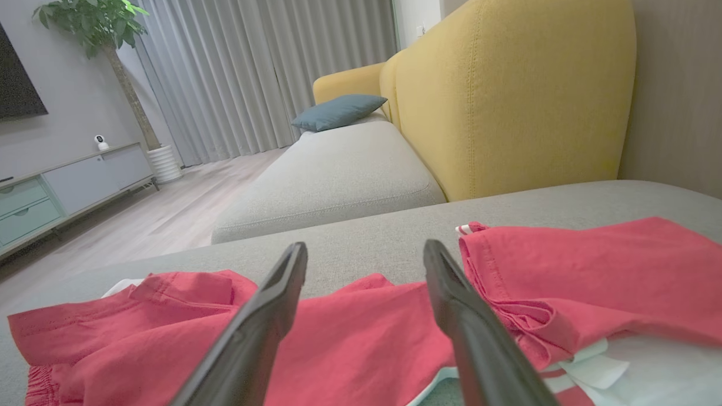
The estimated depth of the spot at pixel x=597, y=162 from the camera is 0.53 m.
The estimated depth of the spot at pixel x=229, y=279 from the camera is 0.26 m.
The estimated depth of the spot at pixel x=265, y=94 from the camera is 3.60 m.
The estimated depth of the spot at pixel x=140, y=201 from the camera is 2.60 m.
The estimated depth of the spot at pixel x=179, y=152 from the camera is 3.84 m.
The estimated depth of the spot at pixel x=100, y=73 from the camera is 2.85 m.
